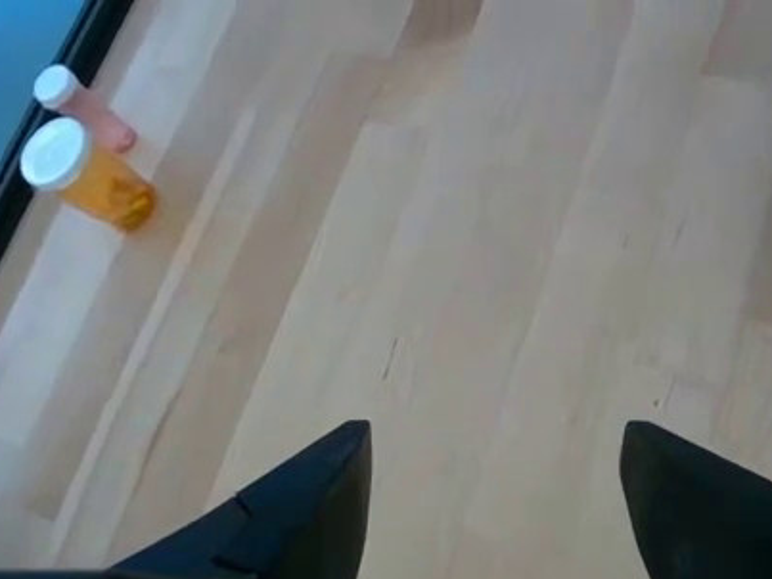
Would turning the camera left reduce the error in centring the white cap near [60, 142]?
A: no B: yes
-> B
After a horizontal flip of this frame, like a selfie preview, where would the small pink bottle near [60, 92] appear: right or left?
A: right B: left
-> A
